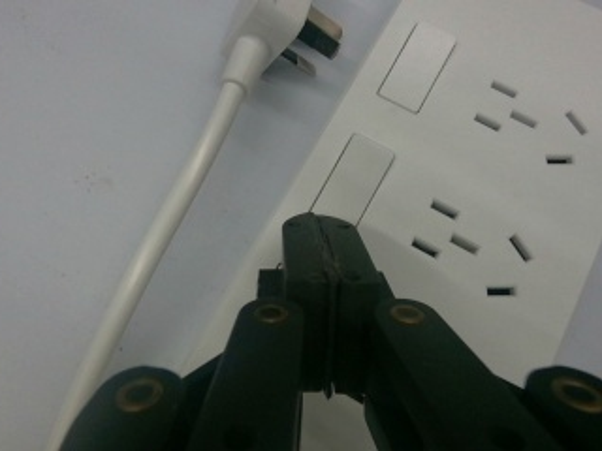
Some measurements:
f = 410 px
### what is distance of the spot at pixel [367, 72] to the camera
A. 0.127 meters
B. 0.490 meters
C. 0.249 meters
A

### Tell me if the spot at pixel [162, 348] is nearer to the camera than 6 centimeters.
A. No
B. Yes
A

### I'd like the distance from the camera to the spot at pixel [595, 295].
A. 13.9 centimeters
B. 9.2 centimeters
A

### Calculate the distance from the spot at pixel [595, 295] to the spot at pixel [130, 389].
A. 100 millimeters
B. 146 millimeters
B

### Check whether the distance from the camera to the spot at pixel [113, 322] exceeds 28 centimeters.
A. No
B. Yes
A

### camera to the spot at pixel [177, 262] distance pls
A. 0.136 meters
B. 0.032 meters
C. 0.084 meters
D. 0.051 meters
A

